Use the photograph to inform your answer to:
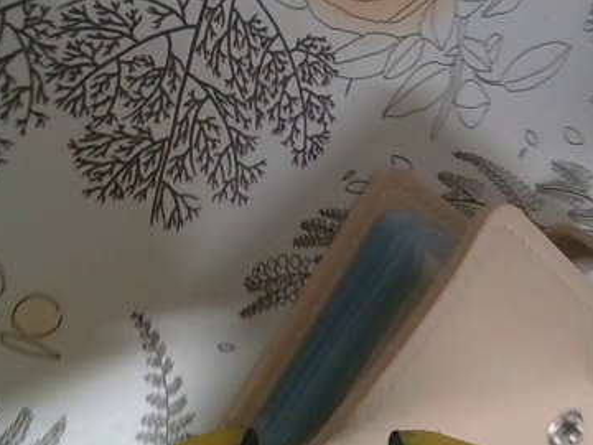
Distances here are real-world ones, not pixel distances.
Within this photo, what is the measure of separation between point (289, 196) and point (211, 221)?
0.015 m

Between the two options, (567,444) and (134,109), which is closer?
(134,109)

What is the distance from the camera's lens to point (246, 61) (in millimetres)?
110

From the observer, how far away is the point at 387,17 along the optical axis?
0.393 ft

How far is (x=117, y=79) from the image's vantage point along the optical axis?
0.334 feet

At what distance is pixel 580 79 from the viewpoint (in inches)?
5.67

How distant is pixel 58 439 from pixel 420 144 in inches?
3.39

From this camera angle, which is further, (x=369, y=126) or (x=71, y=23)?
(x=369, y=126)

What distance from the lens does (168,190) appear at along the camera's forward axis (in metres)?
0.109

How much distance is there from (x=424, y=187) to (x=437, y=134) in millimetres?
11

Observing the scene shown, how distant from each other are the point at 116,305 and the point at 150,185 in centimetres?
2.1

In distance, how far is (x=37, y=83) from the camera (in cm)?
9.7

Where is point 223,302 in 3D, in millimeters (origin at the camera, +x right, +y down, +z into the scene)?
(-13, 15, 117)

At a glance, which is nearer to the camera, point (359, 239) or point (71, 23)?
point (71, 23)

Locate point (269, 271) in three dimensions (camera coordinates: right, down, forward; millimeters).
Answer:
(-5, 9, 120)

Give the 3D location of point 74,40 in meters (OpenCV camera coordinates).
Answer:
(-0.034, -0.028, 0.098)

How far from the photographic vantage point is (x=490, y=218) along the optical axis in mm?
101

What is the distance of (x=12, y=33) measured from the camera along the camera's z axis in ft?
0.309

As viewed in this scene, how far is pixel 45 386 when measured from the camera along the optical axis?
0.107m

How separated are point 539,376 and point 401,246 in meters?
0.034

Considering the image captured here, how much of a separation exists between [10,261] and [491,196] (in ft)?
0.316
